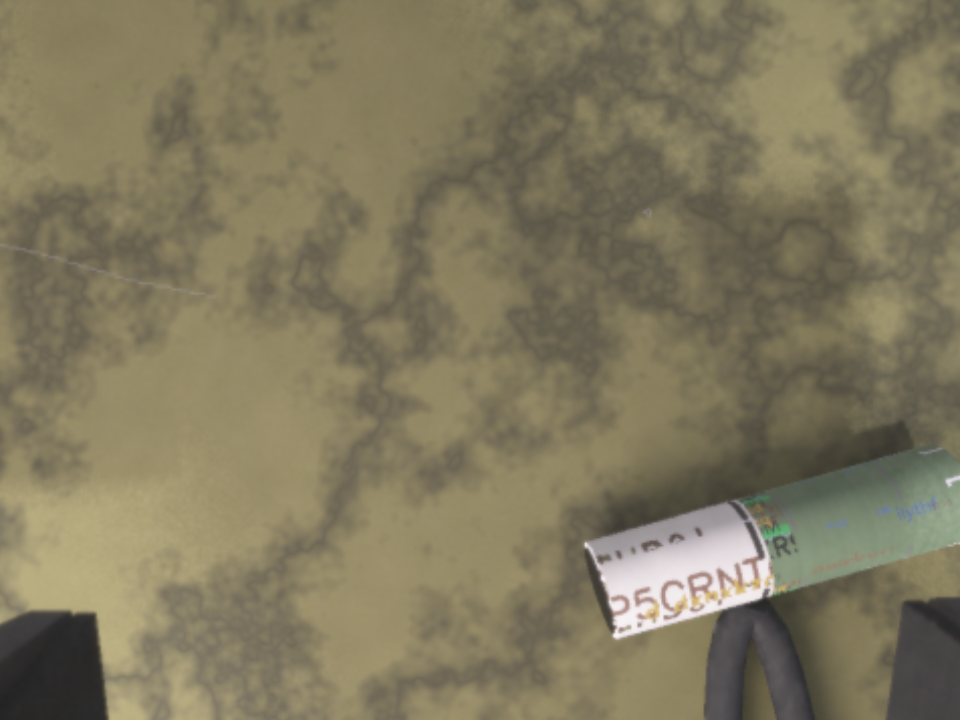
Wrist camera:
How long is a straight line from the fingertips to the battery? Use mm.
72 millimeters

Which gripper-frame move puts the fingers right at pixel 636,63? Use mm.
35 millimeters to the right; 81 millimeters up; 90 millimeters forward

